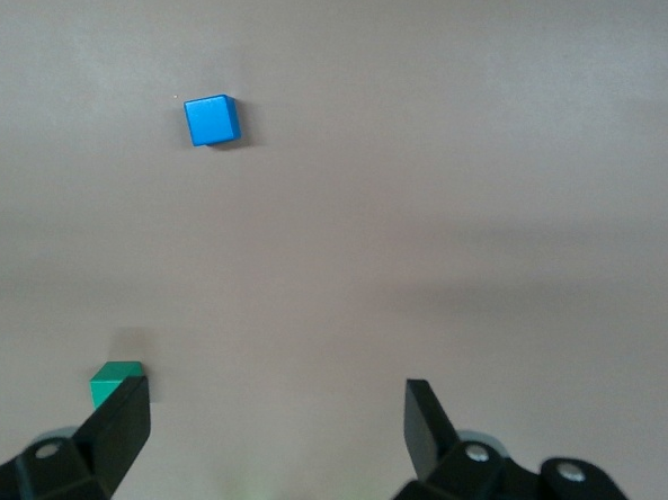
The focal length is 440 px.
### Does reaching the blue block at column 213, row 123 mean moving the hand left or right?
left

### How far forward along the approach axis does the blue block at column 213, row 123 sit relative to the gripper's fingertips (mm)? No need to be exact.
approx. 343 mm

### Tell me whether the blue block at column 213, row 123 is above or below the gripper axis in the wrist view, and how far. Report lengths in mm. No need to be exact.
142 mm up

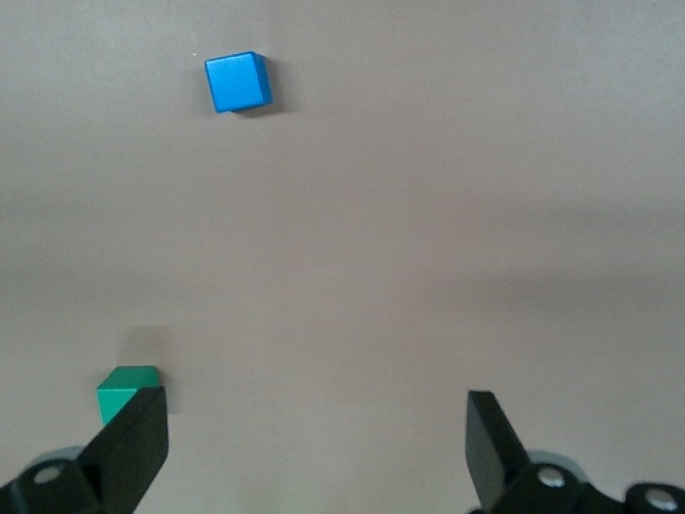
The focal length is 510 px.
### Does reaching the blue block at column 239, row 83 mean moving the hand left or right?
left

### How far forward along the approach axis does the blue block at column 239, row 83 sit relative to the gripper's fingertips (mm)? No need to be exact.
approx. 341 mm

### Tell me whether the blue block at column 239, row 83 is above or below the gripper axis in the wrist view, and how far. Report lengths in mm. No need to be exact.
148 mm up

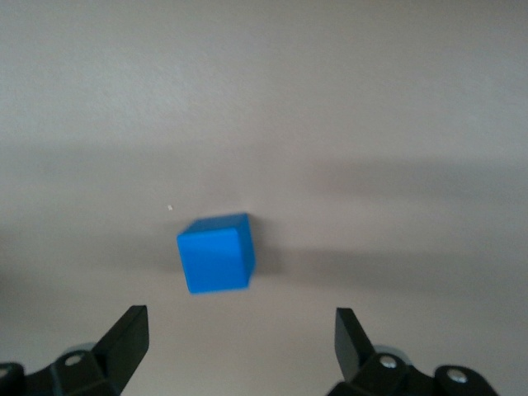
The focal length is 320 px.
### Does reaching the blue block at column 215, row 245 mean moving the hand left or right?
left

### How far forward along the approach axis does the blue block at column 215, row 245 sit relative to the gripper's fingertips (mm)? No need to be exact.
approx. 80 mm

### Tell me whether the blue block at column 215, row 245 is above or below the gripper axis in the wrist view, and how far. Report lengths in mm. No need to be exact.
16 mm up

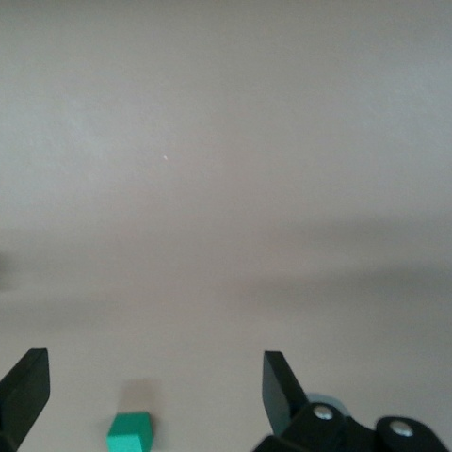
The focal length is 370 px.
### Does reaching the green block at column 130, row 433 mean moving the hand left or right?
left

### How far forward along the approach axis does the green block at column 130, row 433 sit relative to the gripper's fingertips (mm)? No need to be exact.
approx. 303 mm

### Tell me whether the green block at column 130, row 433 is above or below the gripper axis in the wrist view, and how far. Report lengths in mm. No need to be exact.
259 mm down

